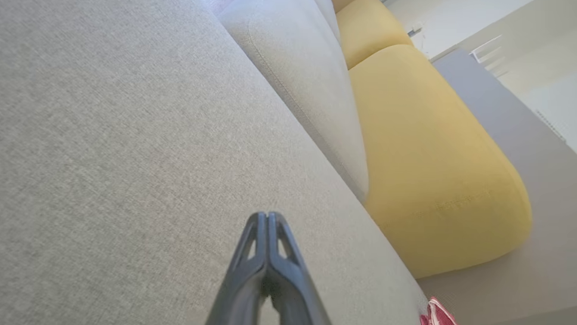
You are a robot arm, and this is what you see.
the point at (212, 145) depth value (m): 0.238
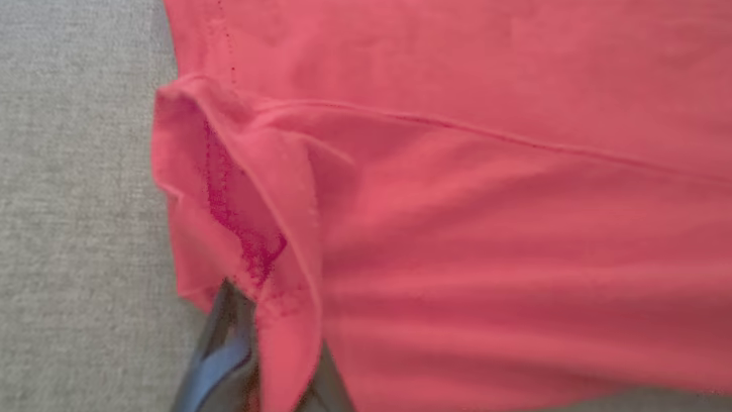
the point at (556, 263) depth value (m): 0.130
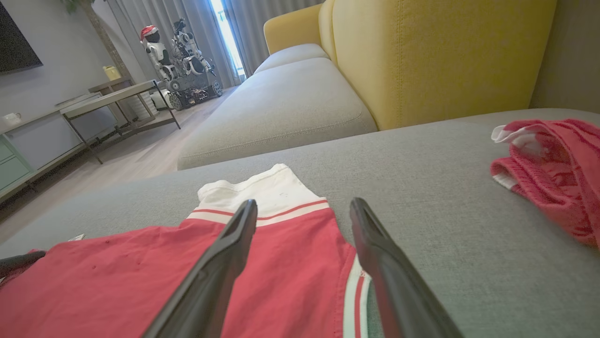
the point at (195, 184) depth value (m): 0.364
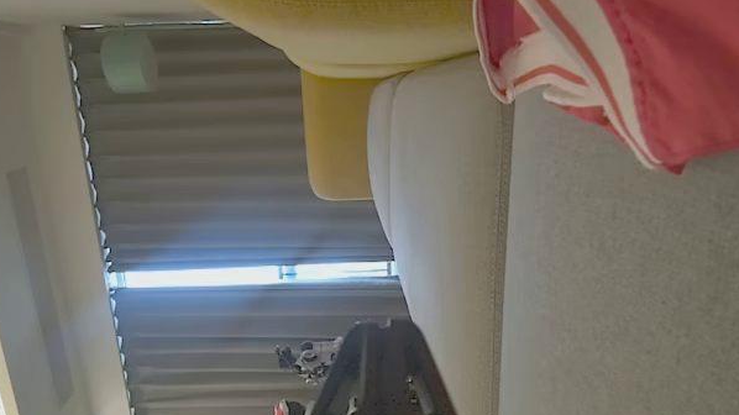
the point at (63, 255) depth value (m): 3.909
